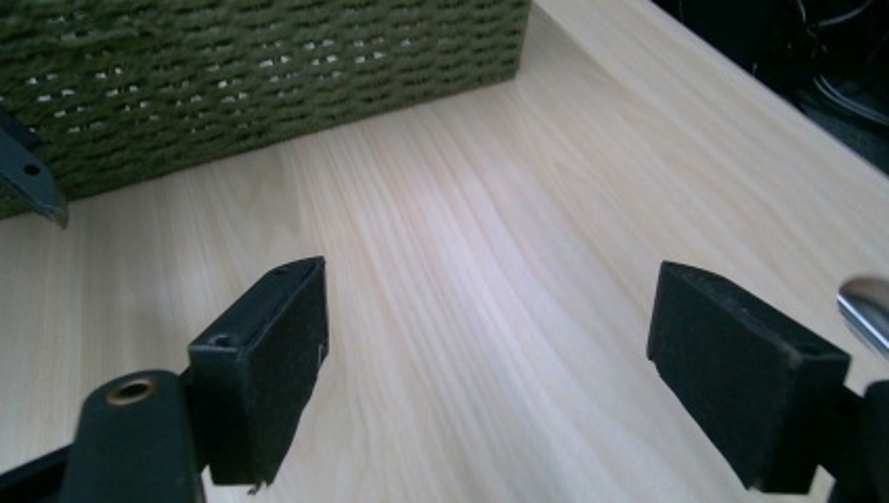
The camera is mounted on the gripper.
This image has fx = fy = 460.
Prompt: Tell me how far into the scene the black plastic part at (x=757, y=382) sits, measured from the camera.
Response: approx. 3.3 inches

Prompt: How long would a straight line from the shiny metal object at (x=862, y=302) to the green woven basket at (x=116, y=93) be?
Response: approx. 15.5 inches

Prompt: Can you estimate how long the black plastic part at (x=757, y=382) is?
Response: approx. 1.7 inches

